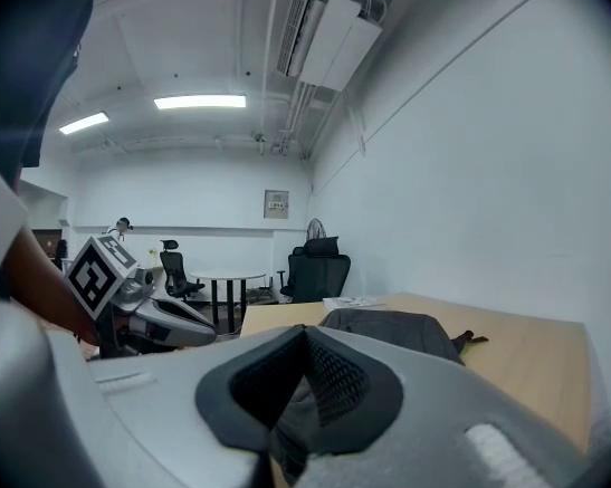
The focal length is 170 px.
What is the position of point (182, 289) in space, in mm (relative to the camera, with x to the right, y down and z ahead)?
(-1872, 702, 2189)

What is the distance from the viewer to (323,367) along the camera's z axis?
0.246ft

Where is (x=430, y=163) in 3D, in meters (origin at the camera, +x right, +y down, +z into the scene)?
(0.753, -0.483, 0.819)

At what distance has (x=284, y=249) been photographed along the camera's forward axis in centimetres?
305.3

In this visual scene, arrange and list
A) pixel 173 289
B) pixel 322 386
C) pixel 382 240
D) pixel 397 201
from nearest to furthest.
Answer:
1. pixel 322 386
2. pixel 397 201
3. pixel 382 240
4. pixel 173 289

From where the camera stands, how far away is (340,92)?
150.8 centimetres

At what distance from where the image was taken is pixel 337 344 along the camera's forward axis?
2.92 inches

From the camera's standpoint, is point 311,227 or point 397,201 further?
point 311,227

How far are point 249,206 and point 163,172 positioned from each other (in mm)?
1864

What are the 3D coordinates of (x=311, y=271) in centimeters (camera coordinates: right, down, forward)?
(4.5, 22.6, 134.9)

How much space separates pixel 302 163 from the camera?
317.7cm

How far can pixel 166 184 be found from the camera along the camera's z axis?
2516mm

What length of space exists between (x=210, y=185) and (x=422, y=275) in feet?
10.852

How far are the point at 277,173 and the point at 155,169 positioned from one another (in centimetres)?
243.6

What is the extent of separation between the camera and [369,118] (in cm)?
136.2

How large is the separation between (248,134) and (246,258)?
2.233 metres

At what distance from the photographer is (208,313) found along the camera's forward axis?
2.320 m

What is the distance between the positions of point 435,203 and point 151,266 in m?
4.019

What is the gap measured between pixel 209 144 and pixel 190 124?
0.520 metres

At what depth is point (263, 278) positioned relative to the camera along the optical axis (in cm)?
290.7

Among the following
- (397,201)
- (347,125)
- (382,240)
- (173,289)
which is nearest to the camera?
(397,201)

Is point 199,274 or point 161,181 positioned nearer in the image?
point 199,274

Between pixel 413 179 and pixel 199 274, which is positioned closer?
pixel 413 179
